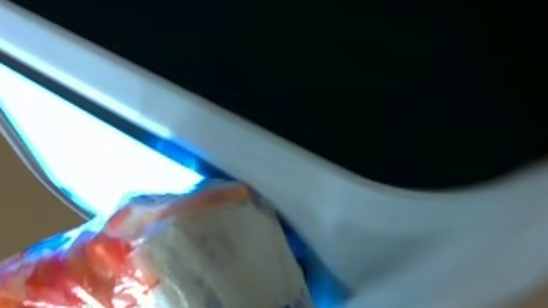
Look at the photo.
[INFO] farther from lens, point (366, 154) or point (59, 88): point (59, 88)
[INFO] estimated depth of point (159, 6): 0.10 meters
[INFO] point (366, 154)–point (379, 230) distance: 0.01 meters
[INFO] point (384, 190) depth from viewpoint: 0.08 meters
[INFO] depth to point (203, 35): 0.09 meters
[INFO] point (236, 31)–point (59, 88) distance: 0.03 meters
